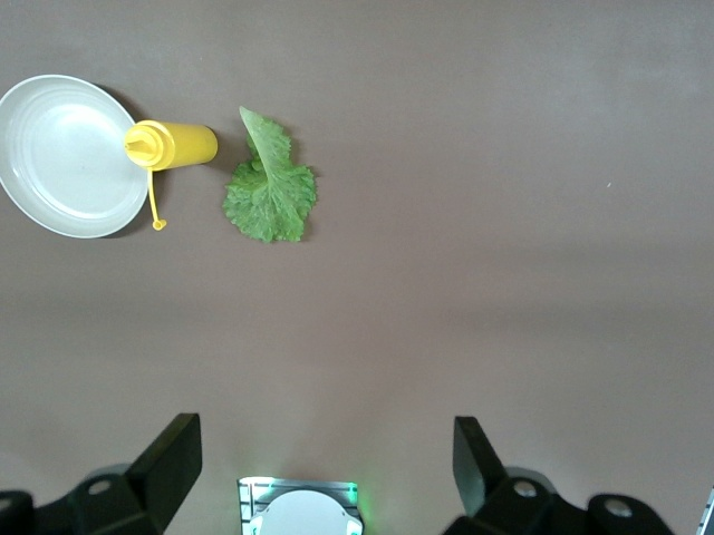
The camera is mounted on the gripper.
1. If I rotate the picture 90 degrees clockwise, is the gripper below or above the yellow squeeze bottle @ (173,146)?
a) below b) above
a
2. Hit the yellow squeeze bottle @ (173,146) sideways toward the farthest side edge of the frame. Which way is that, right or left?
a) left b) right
b
